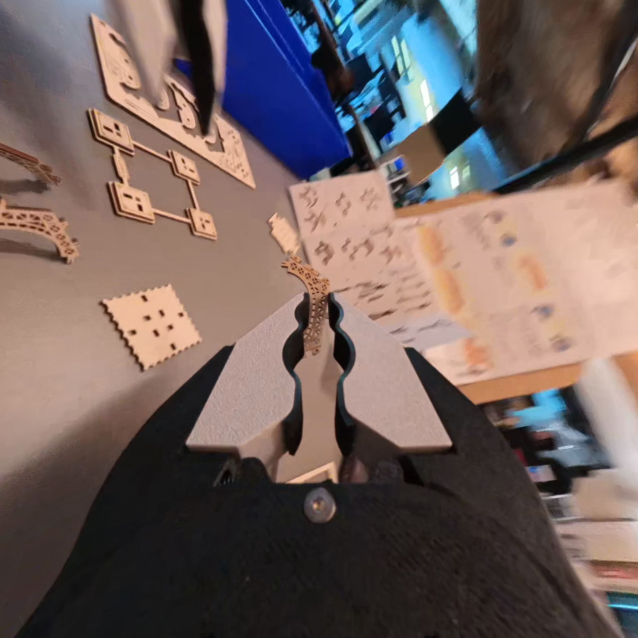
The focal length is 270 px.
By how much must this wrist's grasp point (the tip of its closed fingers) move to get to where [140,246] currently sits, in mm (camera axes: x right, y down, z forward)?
(-125, -37, 36)

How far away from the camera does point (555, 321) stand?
0.388 meters

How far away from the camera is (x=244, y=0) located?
0.846ft

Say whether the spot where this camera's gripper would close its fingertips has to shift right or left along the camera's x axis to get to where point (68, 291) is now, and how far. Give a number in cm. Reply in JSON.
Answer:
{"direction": "left", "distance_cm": 13.4}

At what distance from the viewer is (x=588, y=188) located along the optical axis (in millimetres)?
476

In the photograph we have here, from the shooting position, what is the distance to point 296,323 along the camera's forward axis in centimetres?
10.7

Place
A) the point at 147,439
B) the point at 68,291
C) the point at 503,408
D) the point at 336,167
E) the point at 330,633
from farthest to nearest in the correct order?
the point at 503,408, the point at 336,167, the point at 68,291, the point at 147,439, the point at 330,633

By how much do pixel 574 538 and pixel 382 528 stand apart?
773.8 cm

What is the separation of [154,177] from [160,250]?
2.75 inches

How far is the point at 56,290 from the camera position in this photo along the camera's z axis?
0.458ft

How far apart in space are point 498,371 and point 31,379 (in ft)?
1.499

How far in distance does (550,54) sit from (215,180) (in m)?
6.582

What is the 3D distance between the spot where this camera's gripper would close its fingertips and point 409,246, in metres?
0.328

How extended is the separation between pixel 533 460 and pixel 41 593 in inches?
99.21

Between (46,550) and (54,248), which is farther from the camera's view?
(54,248)

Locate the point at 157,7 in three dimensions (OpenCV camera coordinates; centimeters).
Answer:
(-6.4, -12.2, 10.5)

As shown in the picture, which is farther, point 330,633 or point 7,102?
point 7,102

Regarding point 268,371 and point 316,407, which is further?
point 316,407

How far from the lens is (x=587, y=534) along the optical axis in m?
4.877

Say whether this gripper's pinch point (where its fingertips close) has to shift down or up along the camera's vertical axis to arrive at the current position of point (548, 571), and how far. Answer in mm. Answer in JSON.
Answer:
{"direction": "down", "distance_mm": 57}

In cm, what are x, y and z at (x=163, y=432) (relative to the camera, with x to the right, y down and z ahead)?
(-3.8, 2.8, 6.6)

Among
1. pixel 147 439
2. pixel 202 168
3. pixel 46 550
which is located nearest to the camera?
pixel 147 439

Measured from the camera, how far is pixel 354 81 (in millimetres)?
3023

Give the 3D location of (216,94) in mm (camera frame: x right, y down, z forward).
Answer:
(-56, -123, 147)

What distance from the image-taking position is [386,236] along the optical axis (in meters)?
0.431

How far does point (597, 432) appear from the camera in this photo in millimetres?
4857

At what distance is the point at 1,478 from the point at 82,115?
0.223 meters
